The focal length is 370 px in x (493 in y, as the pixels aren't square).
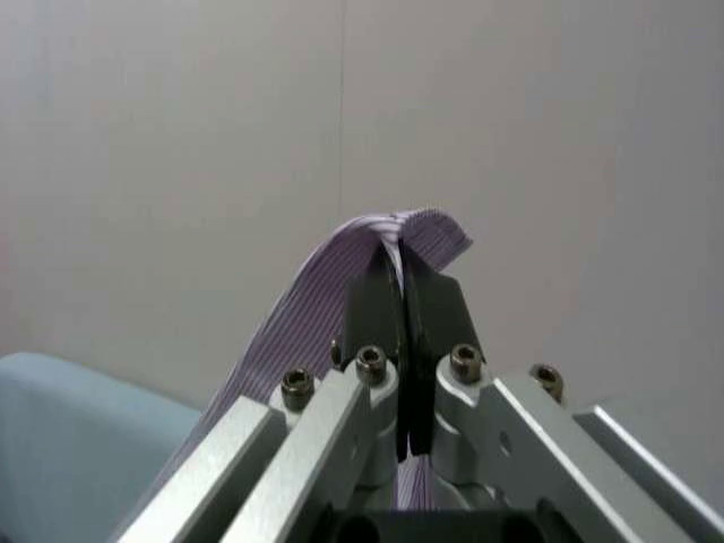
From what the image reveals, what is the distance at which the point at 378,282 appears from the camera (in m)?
0.125

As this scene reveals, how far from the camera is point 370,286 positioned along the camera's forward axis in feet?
0.399

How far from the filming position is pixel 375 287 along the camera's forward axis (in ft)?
0.399
